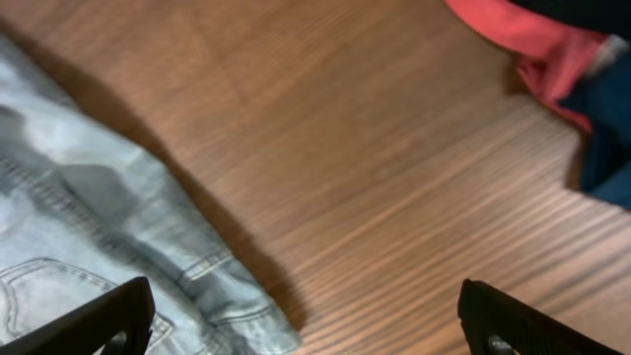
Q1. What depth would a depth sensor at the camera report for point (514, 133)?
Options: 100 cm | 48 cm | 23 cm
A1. 23 cm

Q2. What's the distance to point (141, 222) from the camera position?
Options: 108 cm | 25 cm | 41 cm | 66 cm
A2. 25 cm

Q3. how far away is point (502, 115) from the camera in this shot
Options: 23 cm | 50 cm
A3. 23 cm

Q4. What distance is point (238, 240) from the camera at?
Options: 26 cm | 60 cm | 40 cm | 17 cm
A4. 26 cm

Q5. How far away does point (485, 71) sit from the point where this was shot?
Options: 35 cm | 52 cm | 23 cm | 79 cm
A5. 23 cm

